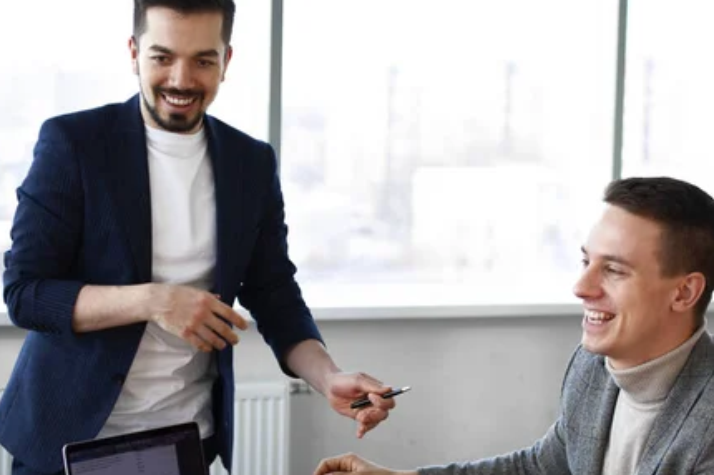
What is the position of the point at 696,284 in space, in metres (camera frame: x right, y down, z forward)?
(0.58, 0.08, 2.26)

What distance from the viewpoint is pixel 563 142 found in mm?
4258

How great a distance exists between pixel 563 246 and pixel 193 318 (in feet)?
7.24

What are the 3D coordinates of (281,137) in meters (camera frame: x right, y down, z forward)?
(-0.22, -0.30, 3.89)

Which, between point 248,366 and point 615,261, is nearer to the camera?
point 615,261

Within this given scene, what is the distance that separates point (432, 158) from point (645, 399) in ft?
6.29

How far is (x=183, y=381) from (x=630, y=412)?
83 cm

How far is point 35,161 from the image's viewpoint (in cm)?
246

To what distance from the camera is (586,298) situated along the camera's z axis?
2302 millimetres

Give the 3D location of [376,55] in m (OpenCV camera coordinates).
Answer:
(0.06, -0.55, 3.98)

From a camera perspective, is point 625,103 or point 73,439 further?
point 625,103

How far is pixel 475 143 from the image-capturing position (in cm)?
413

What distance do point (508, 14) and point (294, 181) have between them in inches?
34.6

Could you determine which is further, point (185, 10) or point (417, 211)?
point (417, 211)

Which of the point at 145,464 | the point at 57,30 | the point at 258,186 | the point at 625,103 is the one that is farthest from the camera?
the point at 625,103

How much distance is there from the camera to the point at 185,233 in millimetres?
2535

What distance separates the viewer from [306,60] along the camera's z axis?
12.8 ft

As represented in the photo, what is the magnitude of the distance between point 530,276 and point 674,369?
1992 millimetres

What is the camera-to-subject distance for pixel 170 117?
2486 mm

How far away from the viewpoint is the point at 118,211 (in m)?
2.44

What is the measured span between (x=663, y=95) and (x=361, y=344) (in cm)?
137

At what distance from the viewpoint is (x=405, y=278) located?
13.4 feet

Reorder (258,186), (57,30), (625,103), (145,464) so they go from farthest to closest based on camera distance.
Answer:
(625,103)
(57,30)
(258,186)
(145,464)
